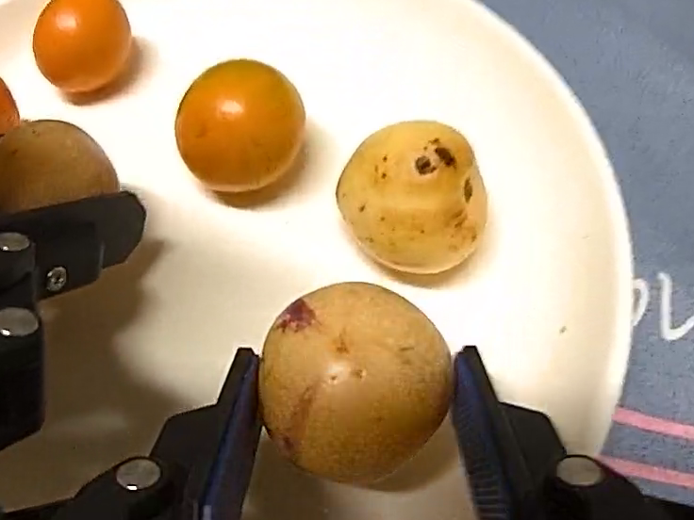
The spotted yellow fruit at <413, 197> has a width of 3.6 centimeters.
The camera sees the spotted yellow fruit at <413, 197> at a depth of 13.3 centimeters.
